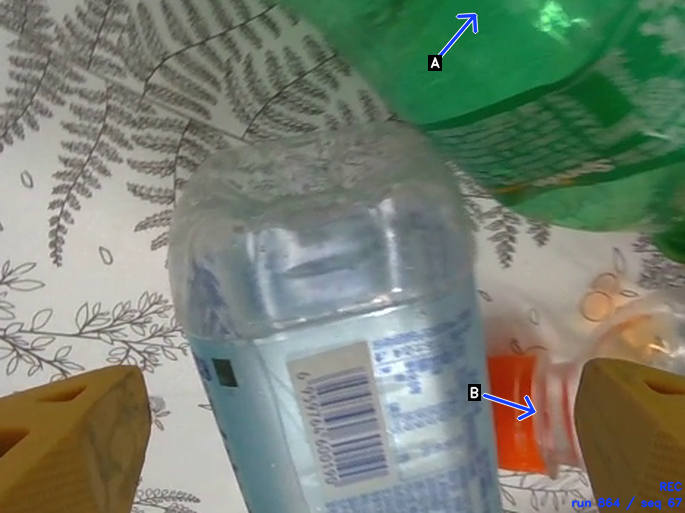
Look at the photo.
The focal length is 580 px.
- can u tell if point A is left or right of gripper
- right
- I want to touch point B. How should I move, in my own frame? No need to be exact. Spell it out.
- right by five centimetres, then down by five centimetres, then forward by four centimetres
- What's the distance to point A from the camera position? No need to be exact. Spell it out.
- nine centimetres
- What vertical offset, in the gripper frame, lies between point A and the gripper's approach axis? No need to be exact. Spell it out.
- up by six centimetres
